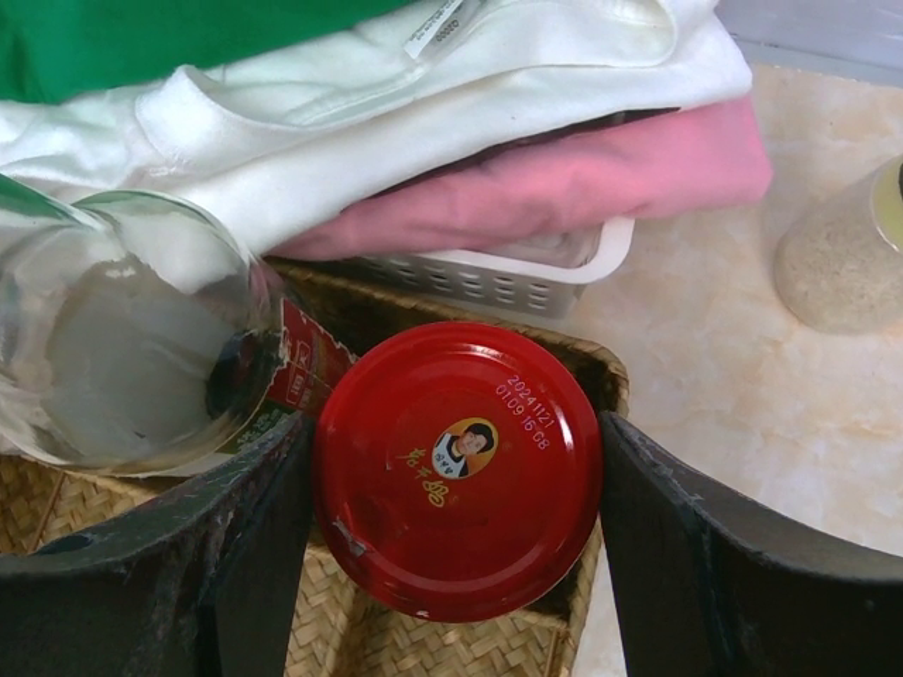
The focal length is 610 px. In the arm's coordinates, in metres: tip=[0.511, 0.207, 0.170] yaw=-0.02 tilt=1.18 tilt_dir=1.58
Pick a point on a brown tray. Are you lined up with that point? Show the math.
Brown tray: pixel (13, 504)
Going straight down, the gripper lands at: (461, 426)
Error right in the image ~ -0.213 m
Error up in the image ~ -0.012 m
Image right, in the arm's axes = (cos(yaw), sin(yaw)) = (cos(-0.02), sin(-0.02)) = (1.000, -0.020)
Image up, in the arm's axes = (-sin(yaw), cos(yaw)) = (0.020, 1.000)
Move = error right * image right + error up * image up = -0.213 * (1.000, -0.020) + (-0.012) * (0.020, 1.000) = (-0.213, -0.008) m
Goal = tip + move = (0.511, 0.207) + (-0.213, -0.008) = (0.298, 0.199) m
Length of the move = sqrt((-0.213)**2 + (-0.008)**2) = 0.213 m
Lined up (within 0.02 m)? 0.213 >= 0.02, so no
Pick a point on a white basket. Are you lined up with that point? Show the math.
White basket: pixel (495, 271)
Going straight down, the gripper lands at: (461, 426)
Error right in the image ~ 0.008 m
Error up in the image ~ 0.068 m
Image right, in the arm's axes = (cos(yaw), sin(yaw)) = (cos(-0.02), sin(-0.02)) = (1.000, -0.020)
Image up, in the arm's axes = (-sin(yaw), cos(yaw)) = (0.020, 1.000)
Move = error right * image right + error up * image up = 0.008 * (1.000, -0.020) + 0.068 * (0.020, 1.000) = (0.009, 0.068) m
Goal = tip + move = (0.511, 0.207) + (0.009, 0.068) = (0.520, 0.275) m
Length of the move = sqrt(0.009**2 + 0.068**2) = 0.069 m
Lined up (within 0.02 m)? 0.069 >= 0.02, so no
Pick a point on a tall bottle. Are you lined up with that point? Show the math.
Tall bottle: pixel (100, 303)
Going straight down, the gripper lands at: (461, 426)
Error right in the image ~ -0.061 m
Error up in the image ~ 0.015 m
Image right, in the arm's axes = (cos(yaw), sin(yaw)) = (cos(-0.02), sin(-0.02)) = (1.000, -0.020)
Image up, in the arm's axes = (-sin(yaw), cos(yaw)) = (0.020, 1.000)
Move = error right * image right + error up * image up = -0.061 * (1.000, -0.020) + 0.015 * (0.020, 1.000) = (-0.061, 0.016) m
Goal = tip + move = (0.511, 0.207) + (-0.061, 0.016) = (0.450, 0.223) m
Length of the move = sqrt((-0.061)**2 + 0.016**2) = 0.063 m
Lined up (within 0.02 m)? 0.063 >= 0.02, so no
